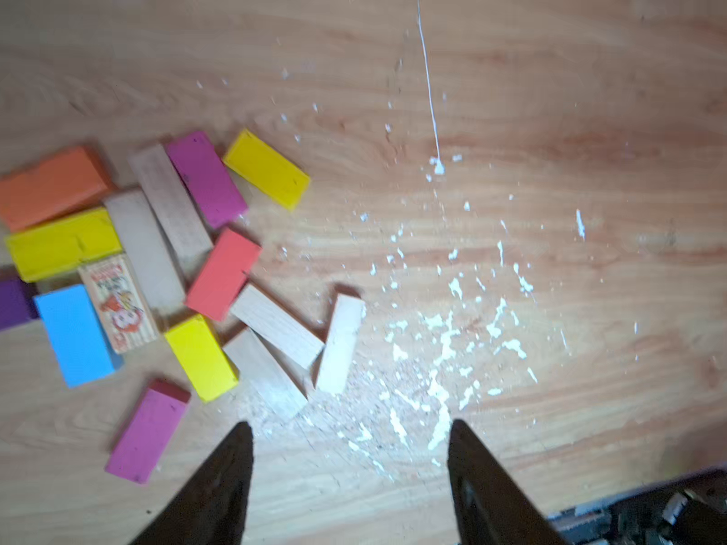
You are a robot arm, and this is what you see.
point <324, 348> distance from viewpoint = 25.0 cm
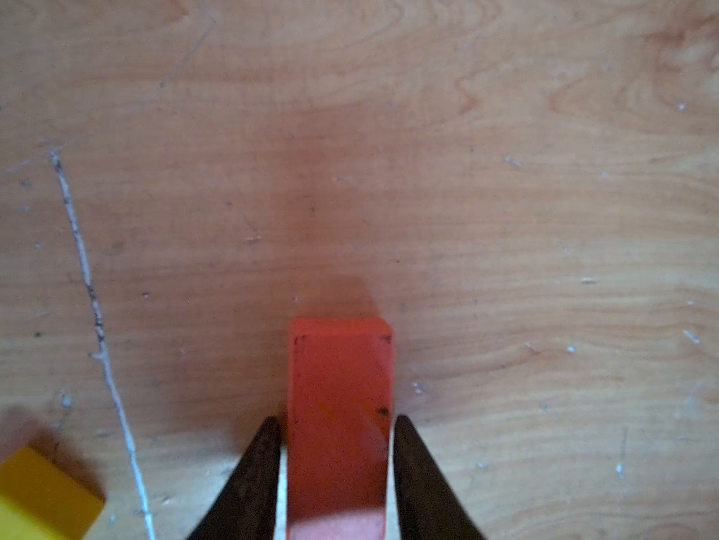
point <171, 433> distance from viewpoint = 9.0 cm
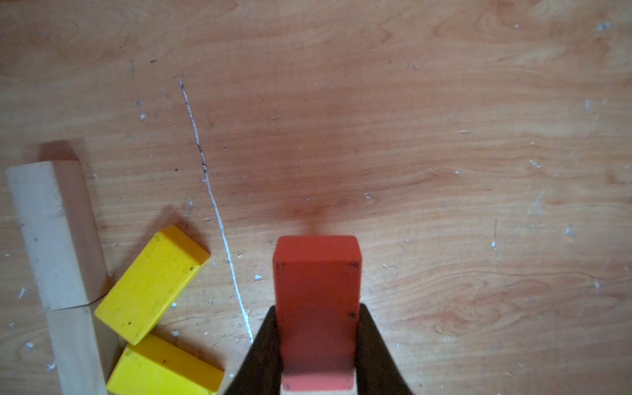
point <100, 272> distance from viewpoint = 13.1 cm
